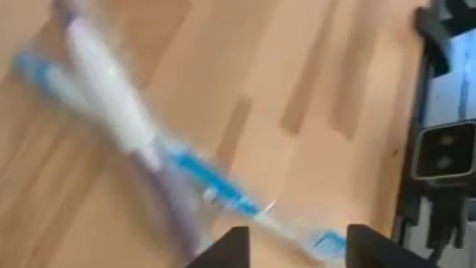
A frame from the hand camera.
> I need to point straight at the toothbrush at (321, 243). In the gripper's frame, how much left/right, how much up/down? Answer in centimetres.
Go 2.3 cm to the right and 7.3 cm down.
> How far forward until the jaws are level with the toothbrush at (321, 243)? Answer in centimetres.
Roughly 12.1 cm ahead of the tips.
